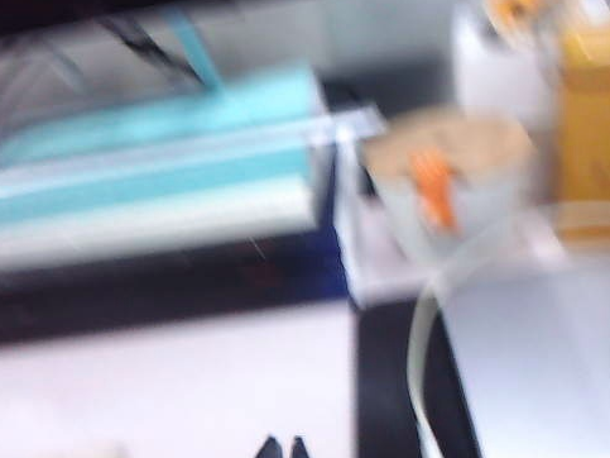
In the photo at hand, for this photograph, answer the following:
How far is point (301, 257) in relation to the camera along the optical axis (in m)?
0.36

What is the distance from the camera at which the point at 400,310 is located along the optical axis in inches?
13.58

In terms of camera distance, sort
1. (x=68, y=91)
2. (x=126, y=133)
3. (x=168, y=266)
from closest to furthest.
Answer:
(x=168, y=266) < (x=126, y=133) < (x=68, y=91)

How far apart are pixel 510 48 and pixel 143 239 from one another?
0.897 feet

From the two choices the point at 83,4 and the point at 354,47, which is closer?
the point at 83,4

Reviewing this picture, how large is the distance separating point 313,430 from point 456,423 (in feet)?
0.23

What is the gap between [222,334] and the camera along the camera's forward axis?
0.37 metres

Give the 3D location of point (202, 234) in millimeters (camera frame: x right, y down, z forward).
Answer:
(-67, 4, 382)

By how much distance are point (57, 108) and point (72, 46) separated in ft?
0.20

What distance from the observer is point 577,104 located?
321mm

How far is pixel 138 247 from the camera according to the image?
39.1 centimetres

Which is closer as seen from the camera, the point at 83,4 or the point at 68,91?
the point at 83,4

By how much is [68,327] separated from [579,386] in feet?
1.02

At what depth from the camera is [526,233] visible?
0.39 metres

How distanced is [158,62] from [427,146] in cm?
27.5

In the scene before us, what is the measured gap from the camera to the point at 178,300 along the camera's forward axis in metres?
0.38

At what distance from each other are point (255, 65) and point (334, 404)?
0.38 m

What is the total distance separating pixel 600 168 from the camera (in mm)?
335

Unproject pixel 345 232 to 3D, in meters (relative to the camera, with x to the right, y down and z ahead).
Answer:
(0.025, 0.002, 0.358)

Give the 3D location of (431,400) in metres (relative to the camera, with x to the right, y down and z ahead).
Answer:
(0.062, 0.084, 0.278)

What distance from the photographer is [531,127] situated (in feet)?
1.29

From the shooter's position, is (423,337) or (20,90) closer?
(423,337)

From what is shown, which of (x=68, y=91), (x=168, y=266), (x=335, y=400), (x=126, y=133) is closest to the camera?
(x=335, y=400)
